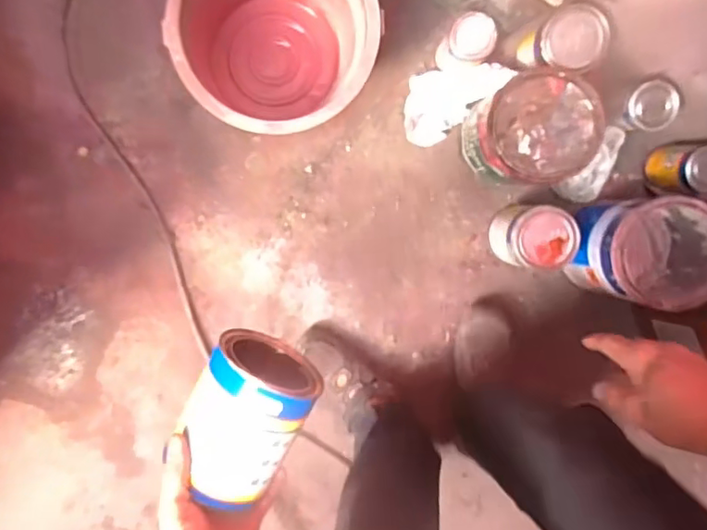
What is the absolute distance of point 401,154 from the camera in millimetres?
1031

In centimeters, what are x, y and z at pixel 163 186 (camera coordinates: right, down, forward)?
(-32.4, -13.4, 94.2)

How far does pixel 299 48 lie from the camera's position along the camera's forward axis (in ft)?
3.04

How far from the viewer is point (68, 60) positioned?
91.1 centimetres

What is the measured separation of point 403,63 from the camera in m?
1.00

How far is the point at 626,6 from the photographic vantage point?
0.85 metres

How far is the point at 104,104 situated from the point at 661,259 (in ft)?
3.22

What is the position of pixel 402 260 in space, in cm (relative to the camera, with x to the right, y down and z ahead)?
(8.7, -0.9, 106.0)

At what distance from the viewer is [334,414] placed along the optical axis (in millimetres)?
1047

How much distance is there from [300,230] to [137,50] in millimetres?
414

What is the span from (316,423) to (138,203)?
50.3 centimetres

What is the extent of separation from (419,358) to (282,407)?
1.950 ft

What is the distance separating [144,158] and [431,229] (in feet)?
1.72

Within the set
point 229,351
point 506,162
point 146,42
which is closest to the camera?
point 229,351

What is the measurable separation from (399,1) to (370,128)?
215 mm

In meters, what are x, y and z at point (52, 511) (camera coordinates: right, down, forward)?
(-0.557, 0.456, 1.023)

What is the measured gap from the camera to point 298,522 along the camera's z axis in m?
1.06

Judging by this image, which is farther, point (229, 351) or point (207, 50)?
point (207, 50)

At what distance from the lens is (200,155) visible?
94.8cm

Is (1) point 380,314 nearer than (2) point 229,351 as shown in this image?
No

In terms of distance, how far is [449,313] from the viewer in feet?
3.52

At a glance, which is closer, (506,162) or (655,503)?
(655,503)

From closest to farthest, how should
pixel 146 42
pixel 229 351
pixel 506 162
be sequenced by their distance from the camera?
pixel 229 351
pixel 506 162
pixel 146 42
